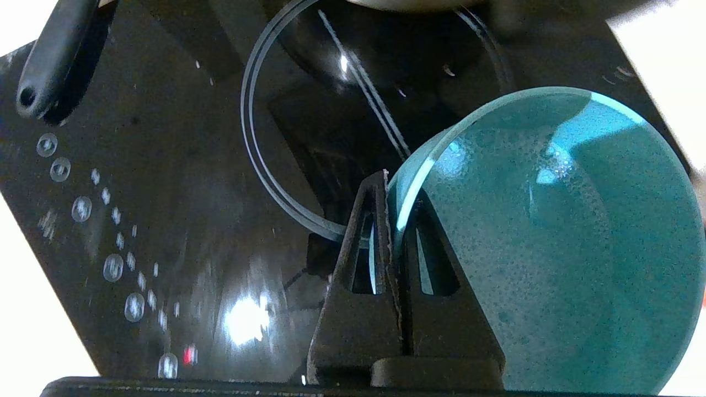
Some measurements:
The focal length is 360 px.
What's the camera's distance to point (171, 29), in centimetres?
27.3 cm.

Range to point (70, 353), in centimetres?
22.8 cm.

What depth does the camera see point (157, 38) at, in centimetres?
27.1 cm.

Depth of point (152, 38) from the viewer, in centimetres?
27.1 cm.

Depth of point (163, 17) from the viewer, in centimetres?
27.3 cm.

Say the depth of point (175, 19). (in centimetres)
27.4 cm.

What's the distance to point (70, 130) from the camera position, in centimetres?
25.5 cm.

